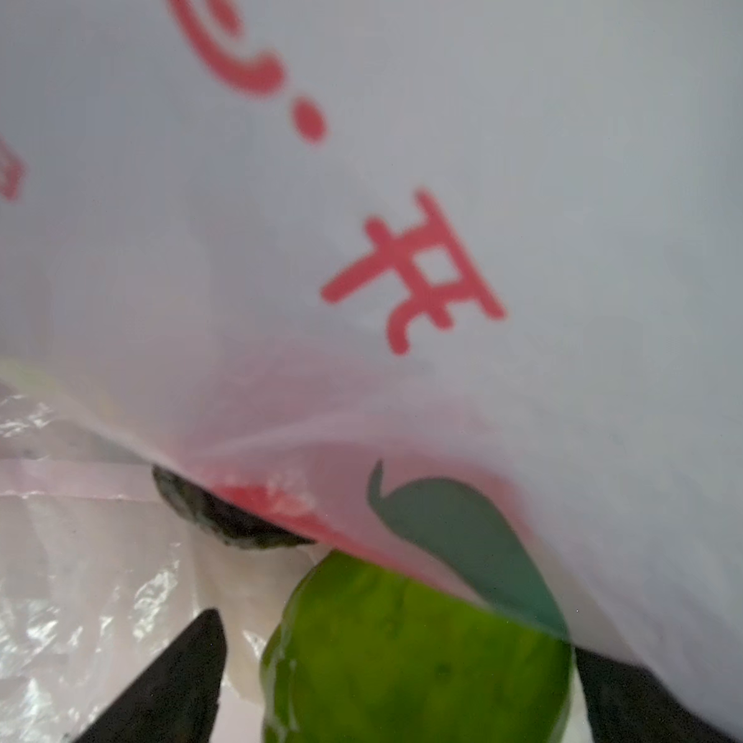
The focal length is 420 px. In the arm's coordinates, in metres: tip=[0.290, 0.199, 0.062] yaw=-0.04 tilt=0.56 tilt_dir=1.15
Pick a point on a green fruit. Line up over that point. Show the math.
Green fruit: pixel (336, 682)
Spot straight below the gripper: (389, 619)
Gap right in the picture: about -0.014 m
Gap up in the picture: about 0.000 m
Picture right, in the arm's axes = (cos(yaw), sin(yaw)) = (cos(-0.04), sin(-0.04)) = (0.999, -0.040)
Picture up, in the arm's axes = (-sin(yaw), cos(yaw)) = (0.040, 0.999)
Move = gap right * picture right + gap up * picture up = -0.014 * (0.999, -0.040) + 0.000 * (0.040, 0.999) = (-0.014, 0.001) m
Goal = tip + move = (0.290, 0.199) + (-0.014, 0.001) = (0.276, 0.200) m
Distance to move = sqrt((-0.014)^2 + 0.001^2) = 0.014 m
Lined up already (within 0.02 m)? 0.014 < 0.02, so yes
